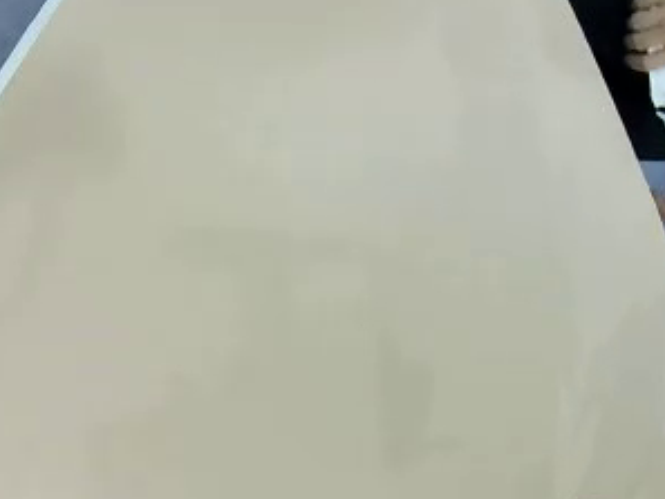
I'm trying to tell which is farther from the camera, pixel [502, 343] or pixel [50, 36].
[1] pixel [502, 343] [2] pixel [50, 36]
1
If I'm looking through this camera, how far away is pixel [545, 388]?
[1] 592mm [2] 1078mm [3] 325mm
1
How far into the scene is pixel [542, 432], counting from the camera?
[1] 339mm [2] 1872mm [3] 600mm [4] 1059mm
3
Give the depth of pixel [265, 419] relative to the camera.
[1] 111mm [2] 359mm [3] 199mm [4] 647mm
2
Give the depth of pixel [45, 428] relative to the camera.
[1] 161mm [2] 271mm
2
